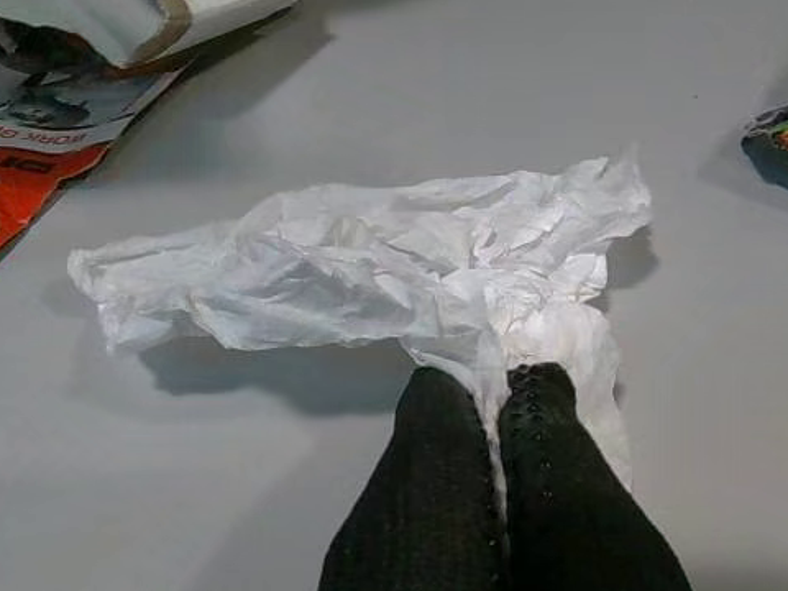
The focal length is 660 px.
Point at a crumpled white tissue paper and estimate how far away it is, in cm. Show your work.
Position in the image: (388, 268)
Opposite edges: (75, 282), (598, 310)
Apparent size = √((598 - 75)² + (310 - 282)²) = 524 px
Actual size ≈ 9.2 cm
Distance from the camera = focal length × actual size / apparent size = 660 × 9.2 / 524 = 11.6 cm
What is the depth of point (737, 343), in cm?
11.9
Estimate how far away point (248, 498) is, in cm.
9.3
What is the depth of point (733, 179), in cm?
16.1
